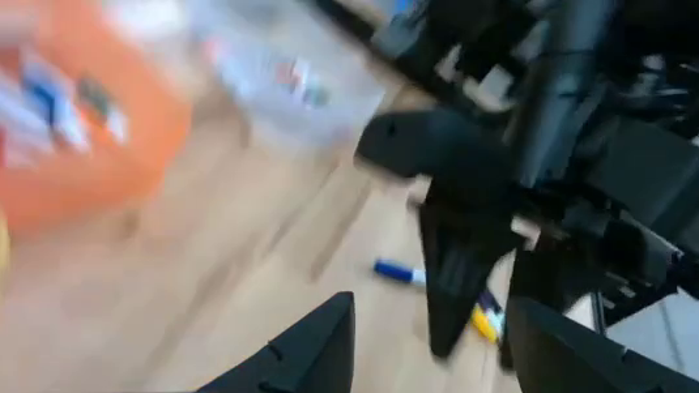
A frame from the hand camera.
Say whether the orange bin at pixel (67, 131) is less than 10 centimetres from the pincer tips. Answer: No
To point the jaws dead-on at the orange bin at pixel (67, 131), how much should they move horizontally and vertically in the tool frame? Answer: Left 23.5 centimetres, up 2.7 centimetres
